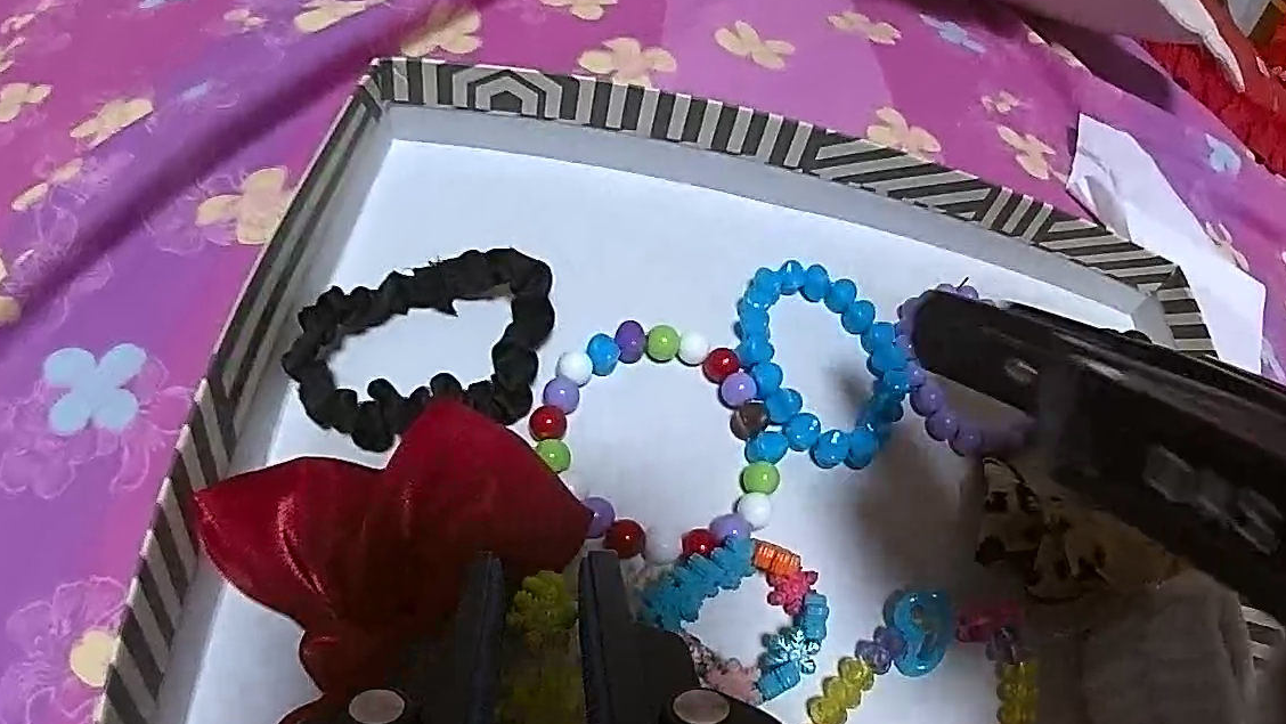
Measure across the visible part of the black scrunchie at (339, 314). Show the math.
True size ~ 7.1 cm
Edges: (293, 378), (553, 324)
Size in the image = sqrt((553 - 293)**2 + (378 - 324)**2) = 266 px
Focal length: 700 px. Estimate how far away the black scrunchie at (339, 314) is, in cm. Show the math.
Distance = focal length * true size / size in the image = 700 * 7.1 / 266 = 18.7 cm
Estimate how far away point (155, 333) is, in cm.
19.2
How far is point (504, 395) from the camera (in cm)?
17.9
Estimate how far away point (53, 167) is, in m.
0.224
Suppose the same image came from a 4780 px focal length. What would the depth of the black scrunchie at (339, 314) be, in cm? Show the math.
Distance = focal length * true size / size in the image = 4780 * 7.1 / 266 = 127.6 cm
